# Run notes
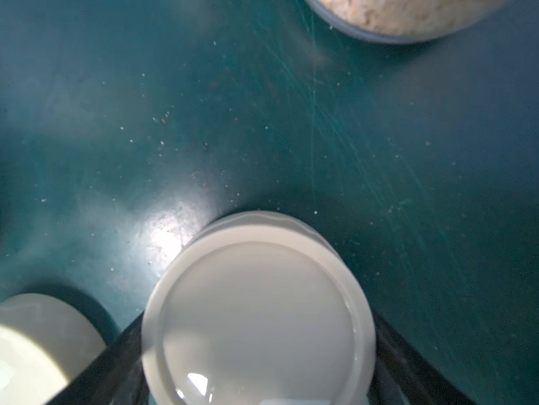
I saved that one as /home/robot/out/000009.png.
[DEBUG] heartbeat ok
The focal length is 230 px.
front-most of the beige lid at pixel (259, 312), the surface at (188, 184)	beige lid at pixel (259, 312)
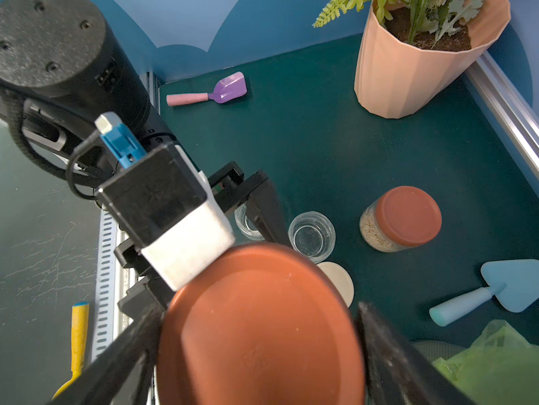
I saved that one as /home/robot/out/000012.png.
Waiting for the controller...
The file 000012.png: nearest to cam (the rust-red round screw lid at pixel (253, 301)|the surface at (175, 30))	rust-red round screw lid at pixel (253, 301)
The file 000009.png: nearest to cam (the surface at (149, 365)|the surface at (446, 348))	surface at (149, 365)
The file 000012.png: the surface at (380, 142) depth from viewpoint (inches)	20.0
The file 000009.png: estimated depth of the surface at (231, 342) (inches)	2.9
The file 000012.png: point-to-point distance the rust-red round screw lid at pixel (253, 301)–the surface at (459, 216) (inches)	20.5
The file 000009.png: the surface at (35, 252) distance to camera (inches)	4.1
